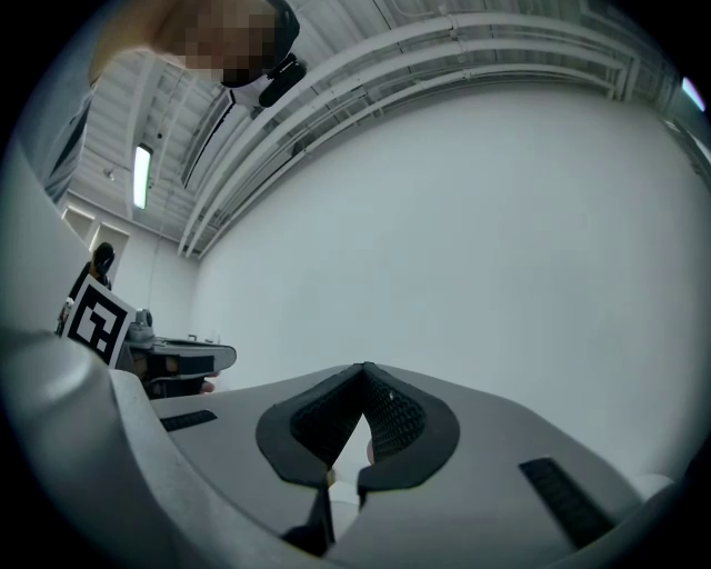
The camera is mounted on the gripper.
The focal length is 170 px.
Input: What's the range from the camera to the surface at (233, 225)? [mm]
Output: 1683 mm
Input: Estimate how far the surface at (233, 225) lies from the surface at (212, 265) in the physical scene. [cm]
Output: 65.1 cm
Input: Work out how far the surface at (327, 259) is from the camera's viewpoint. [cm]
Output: 66.0 cm
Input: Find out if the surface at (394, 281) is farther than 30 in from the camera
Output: Nope
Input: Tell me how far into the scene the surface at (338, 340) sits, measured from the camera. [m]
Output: 0.536 m
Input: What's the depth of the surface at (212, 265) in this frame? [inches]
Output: 71.5 in
